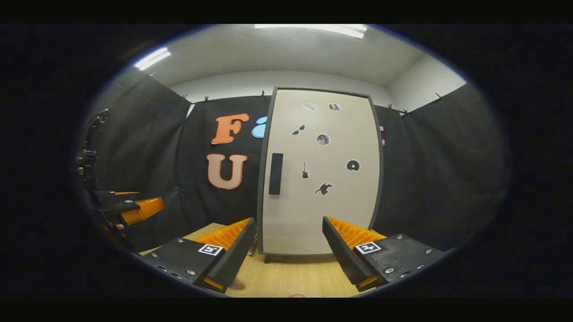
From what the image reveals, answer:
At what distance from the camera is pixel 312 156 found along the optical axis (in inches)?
12.69

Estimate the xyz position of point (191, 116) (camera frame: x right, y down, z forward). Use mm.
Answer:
(-739, -488, 749)

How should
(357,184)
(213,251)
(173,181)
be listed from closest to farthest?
(213,251) → (357,184) → (173,181)

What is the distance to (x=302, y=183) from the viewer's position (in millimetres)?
320

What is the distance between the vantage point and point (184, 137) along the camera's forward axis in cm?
74.0

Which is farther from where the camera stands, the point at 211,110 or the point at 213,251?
the point at 211,110

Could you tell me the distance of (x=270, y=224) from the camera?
0.320 meters

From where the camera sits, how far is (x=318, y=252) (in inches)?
11.94

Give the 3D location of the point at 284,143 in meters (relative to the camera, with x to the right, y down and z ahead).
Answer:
(-0.005, -0.078, 0.330)

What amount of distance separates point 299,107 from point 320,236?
402 millimetres

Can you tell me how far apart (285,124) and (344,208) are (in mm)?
286

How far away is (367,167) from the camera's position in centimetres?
30.8

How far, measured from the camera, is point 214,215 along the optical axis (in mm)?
869

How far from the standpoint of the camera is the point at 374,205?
29.7cm

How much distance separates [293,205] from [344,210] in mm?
129

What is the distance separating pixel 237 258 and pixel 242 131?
94.9 cm

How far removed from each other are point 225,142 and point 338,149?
828 mm

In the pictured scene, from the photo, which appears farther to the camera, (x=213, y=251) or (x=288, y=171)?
(x=288, y=171)

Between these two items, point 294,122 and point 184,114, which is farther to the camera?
point 184,114

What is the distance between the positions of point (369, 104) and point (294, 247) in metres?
0.538

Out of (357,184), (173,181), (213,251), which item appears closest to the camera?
(213,251)

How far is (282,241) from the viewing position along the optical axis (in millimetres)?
315

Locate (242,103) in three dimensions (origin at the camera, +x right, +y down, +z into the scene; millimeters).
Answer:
(-350, -611, 892)
